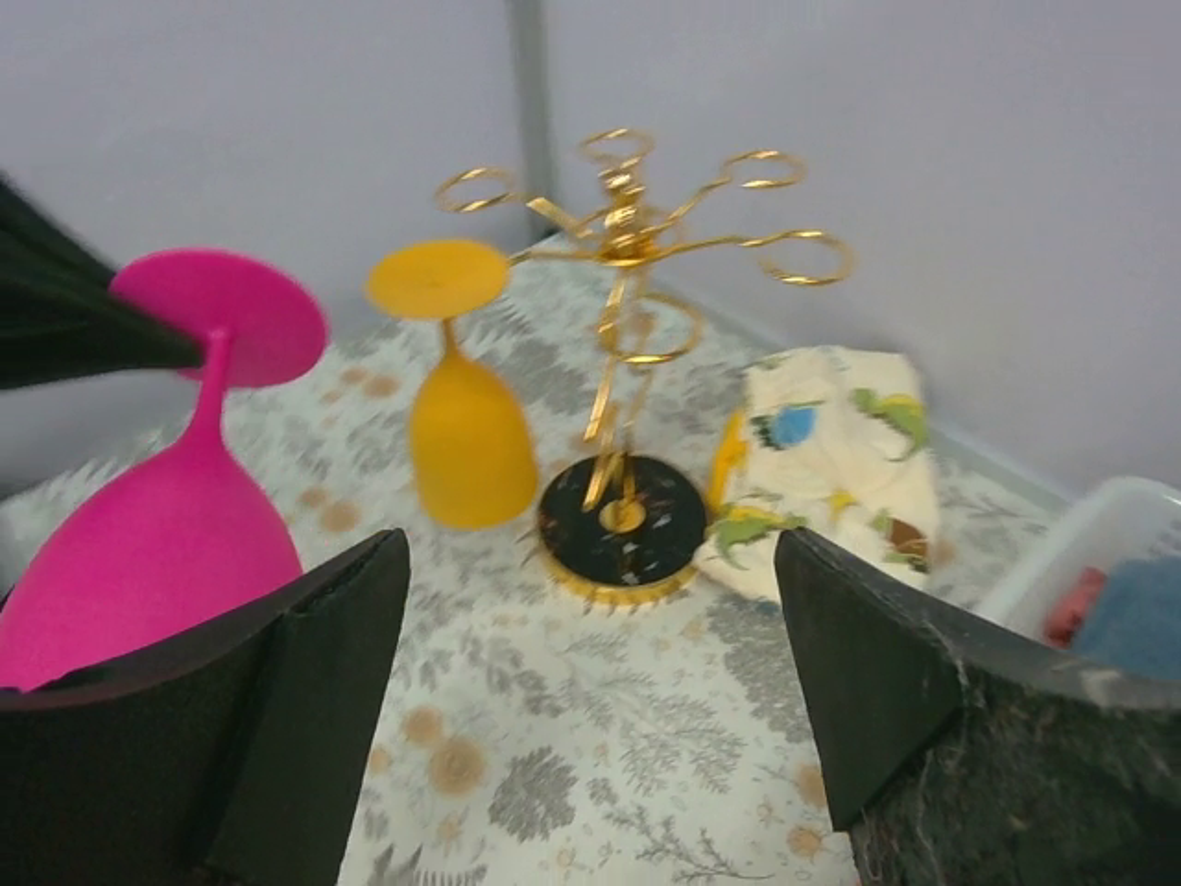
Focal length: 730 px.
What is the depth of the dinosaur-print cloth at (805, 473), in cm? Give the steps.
Physical size ≈ 17.6 cm
Edges: (728, 480), (930, 462)
Size in the image = √((930 − 728)² + (480 − 462)²) = 203 px
Depth = focal length × physical size ÷ size in the image = 730 × 17.6 ÷ 203 = 63.3 cm
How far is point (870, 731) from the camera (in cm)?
9.9
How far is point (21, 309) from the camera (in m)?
0.234
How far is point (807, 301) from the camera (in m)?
0.774
